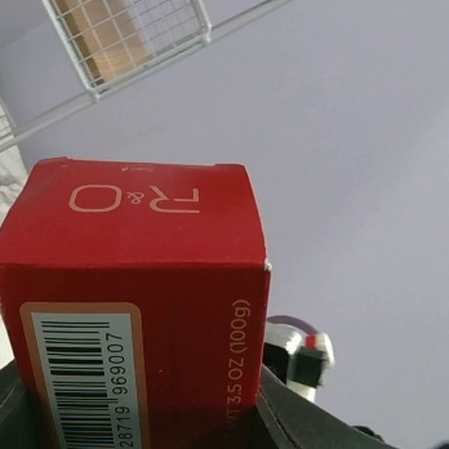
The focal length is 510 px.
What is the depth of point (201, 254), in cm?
8.1
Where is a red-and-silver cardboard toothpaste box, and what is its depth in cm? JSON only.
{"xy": [134, 275], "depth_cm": 8.1}
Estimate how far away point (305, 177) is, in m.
0.751
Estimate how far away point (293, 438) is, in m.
0.081
